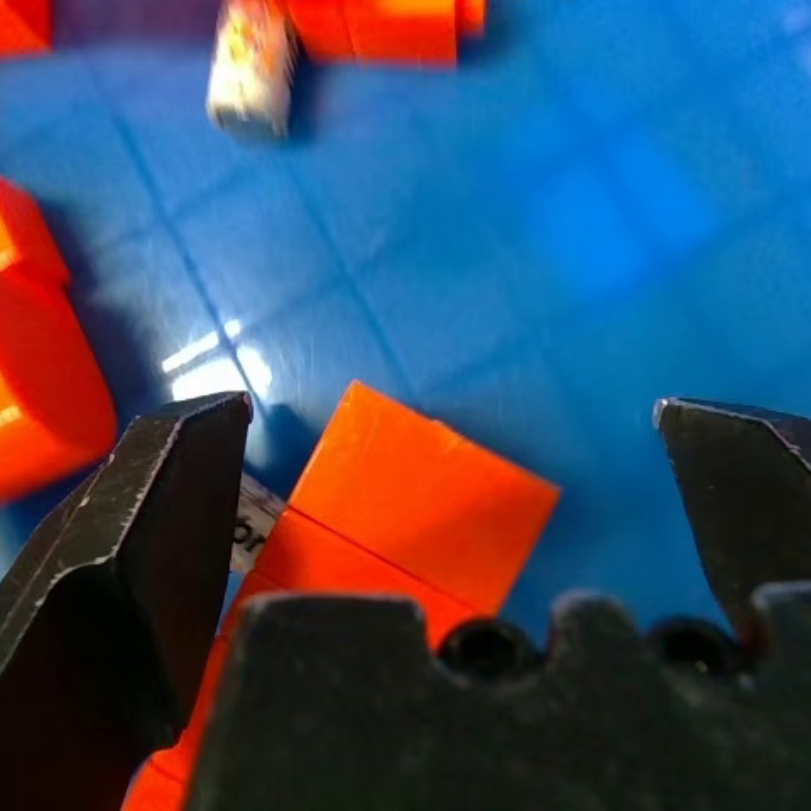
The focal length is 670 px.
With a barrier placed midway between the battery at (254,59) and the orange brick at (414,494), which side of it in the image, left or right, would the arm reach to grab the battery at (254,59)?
left
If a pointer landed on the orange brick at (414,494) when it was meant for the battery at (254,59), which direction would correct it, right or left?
left
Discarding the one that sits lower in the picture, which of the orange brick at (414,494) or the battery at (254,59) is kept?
the battery
